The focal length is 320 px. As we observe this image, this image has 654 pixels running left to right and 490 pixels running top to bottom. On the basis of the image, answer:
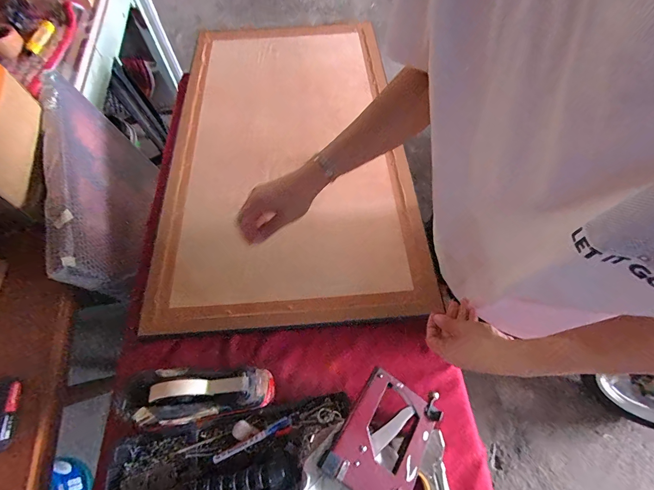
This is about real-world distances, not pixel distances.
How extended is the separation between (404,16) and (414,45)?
3.1cm

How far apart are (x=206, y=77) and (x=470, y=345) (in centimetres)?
96.9

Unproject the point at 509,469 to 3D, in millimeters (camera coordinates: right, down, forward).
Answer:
(628, 772, 1083)

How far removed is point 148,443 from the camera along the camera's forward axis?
49.4 centimetres

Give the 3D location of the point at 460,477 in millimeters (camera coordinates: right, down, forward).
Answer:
(205, 358, 484)

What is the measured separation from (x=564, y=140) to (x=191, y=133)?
0.799 meters

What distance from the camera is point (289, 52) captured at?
1.010 meters

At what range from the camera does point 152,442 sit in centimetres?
49.4

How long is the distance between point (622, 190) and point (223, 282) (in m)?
0.579

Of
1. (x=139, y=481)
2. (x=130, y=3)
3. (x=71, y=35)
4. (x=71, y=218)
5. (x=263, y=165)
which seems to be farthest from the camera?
(x=130, y=3)

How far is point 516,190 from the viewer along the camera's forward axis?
0.313m

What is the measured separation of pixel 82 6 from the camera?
109.2cm

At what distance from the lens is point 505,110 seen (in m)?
0.286

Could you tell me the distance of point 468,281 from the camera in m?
0.489

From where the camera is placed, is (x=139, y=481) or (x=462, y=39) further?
(x=139, y=481)

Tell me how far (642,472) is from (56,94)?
6.796 feet

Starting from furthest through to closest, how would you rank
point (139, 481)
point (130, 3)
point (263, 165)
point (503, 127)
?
1. point (130, 3)
2. point (263, 165)
3. point (139, 481)
4. point (503, 127)

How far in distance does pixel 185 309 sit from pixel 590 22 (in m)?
0.631

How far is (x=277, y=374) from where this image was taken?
549 mm

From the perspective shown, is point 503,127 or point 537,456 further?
point 537,456

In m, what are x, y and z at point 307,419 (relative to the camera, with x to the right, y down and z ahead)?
(-0.031, 0.273, 0.494)

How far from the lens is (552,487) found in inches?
41.79
